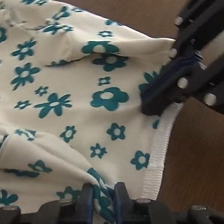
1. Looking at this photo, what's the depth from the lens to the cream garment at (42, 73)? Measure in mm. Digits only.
211
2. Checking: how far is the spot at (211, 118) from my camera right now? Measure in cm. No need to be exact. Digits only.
18
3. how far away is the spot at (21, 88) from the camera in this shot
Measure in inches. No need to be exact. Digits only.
8
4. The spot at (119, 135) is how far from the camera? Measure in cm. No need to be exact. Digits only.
17
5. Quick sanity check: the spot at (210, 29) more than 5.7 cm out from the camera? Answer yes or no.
Yes
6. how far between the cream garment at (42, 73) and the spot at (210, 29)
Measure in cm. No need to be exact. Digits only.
14
